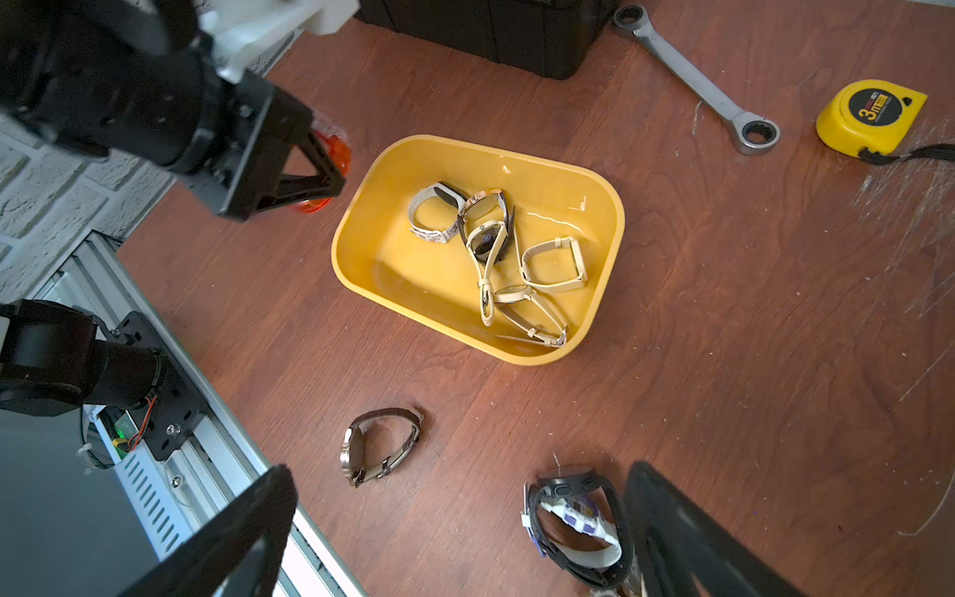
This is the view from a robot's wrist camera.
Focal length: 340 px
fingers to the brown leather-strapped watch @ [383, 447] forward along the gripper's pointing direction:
0.16 meters
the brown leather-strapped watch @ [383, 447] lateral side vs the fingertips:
Left
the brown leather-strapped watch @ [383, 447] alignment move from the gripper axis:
Left 0.08 meters and down 0.17 meters
